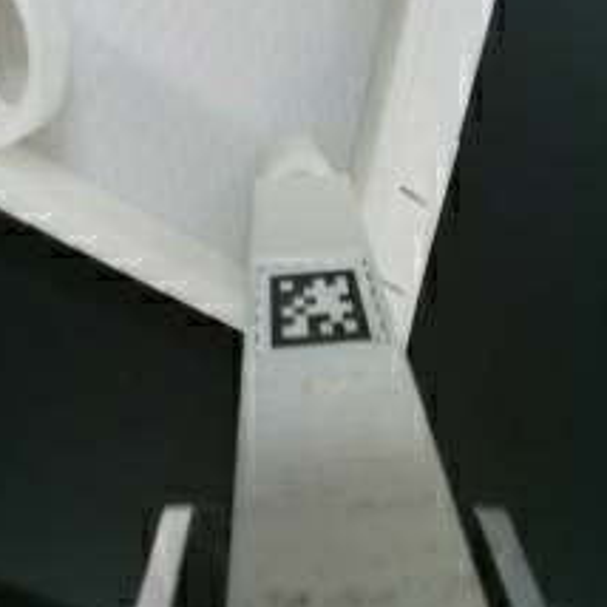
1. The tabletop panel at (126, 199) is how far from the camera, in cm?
Approximately 17.1 centimeters
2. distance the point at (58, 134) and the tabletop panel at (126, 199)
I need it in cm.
Approximately 2.6 centimeters
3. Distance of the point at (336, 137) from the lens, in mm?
Approximately 177 millimeters
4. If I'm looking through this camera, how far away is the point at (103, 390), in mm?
Approximately 187 millimeters
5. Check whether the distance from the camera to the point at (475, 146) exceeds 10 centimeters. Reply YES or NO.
YES
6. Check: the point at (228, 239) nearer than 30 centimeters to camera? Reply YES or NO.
YES
